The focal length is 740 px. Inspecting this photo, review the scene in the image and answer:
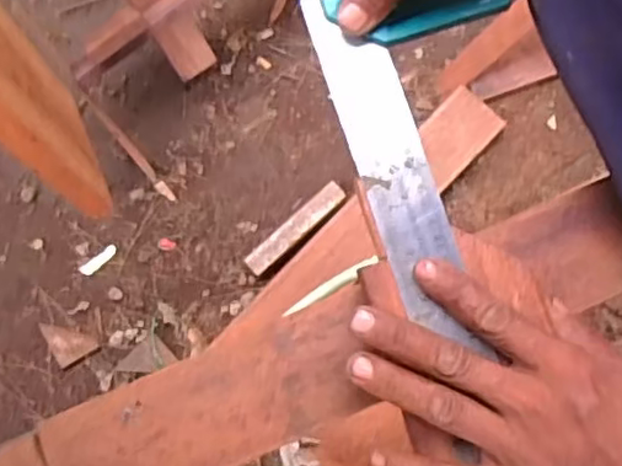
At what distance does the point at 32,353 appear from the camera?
3.479 feet

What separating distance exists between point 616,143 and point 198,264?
77.2 centimetres

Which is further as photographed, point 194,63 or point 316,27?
point 194,63

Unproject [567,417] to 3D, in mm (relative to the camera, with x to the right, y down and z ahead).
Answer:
(118, 85, 343)

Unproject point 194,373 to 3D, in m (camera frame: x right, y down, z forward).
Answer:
(-0.065, 0.078, 0.410)

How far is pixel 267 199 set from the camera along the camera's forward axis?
108.0 cm

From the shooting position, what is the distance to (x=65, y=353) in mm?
1059

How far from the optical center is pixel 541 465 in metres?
0.345

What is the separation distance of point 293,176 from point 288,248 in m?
0.122

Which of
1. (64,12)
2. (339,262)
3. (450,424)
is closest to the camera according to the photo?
(450,424)

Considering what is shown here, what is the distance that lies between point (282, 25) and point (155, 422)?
2.828ft

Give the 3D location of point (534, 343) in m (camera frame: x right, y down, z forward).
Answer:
(0.108, 0.054, 0.361)

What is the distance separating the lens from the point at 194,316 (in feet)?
3.529

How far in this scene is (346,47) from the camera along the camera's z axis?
0.418 metres

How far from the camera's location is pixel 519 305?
1.258 feet

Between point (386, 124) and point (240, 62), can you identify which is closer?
point (386, 124)

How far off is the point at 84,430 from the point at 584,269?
29.1 cm

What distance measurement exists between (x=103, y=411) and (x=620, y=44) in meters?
0.331

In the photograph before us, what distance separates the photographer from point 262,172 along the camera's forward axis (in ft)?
3.566

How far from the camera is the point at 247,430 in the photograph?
1.322 feet

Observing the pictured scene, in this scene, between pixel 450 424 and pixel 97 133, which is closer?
pixel 450 424

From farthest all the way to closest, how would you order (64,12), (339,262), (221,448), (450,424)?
1. (64,12)
2. (339,262)
3. (221,448)
4. (450,424)

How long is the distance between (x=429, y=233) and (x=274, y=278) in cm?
67.4
